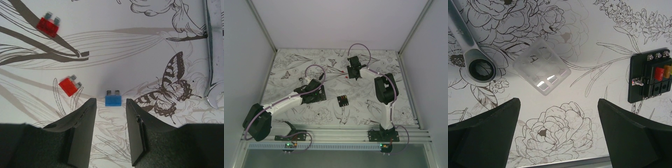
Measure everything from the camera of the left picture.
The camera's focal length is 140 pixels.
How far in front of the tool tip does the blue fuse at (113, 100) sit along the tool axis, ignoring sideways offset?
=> roughly 7 millimetres
